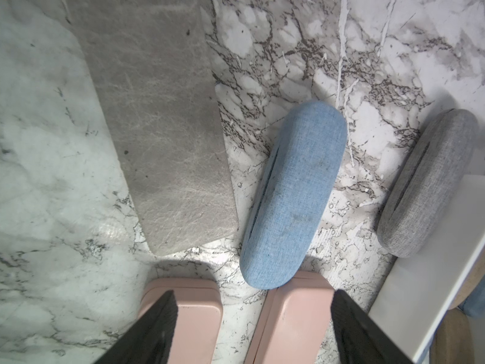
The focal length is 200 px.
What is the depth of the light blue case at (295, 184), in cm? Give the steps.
Real span ≈ 15.2 cm
Edge pixels: (257, 288), (326, 104)
Apparent span = √((326 - 257)² + (288 - 104)²) = 197 px
Depth = focal length × real span / apparent span = 200 × 15.2 / 197 = 15.4 cm
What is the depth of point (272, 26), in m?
0.159
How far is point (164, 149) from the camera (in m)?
0.127
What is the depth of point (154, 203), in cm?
13.2
